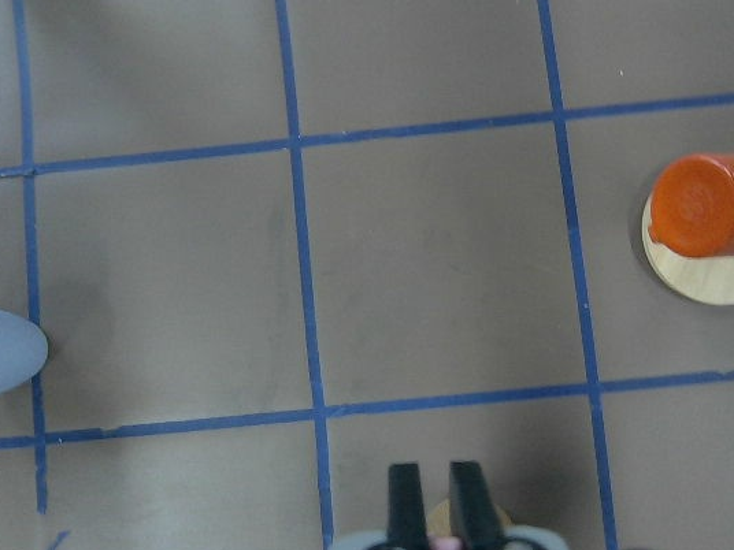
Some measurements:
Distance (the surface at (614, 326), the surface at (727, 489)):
7 inches
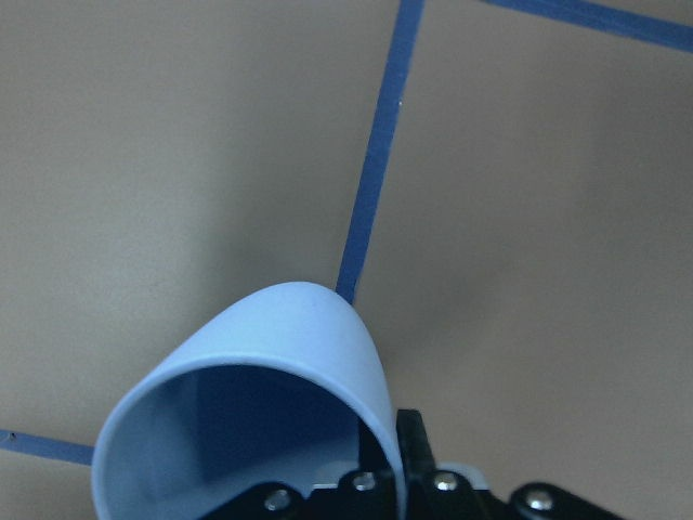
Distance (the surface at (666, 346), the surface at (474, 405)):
4 inches
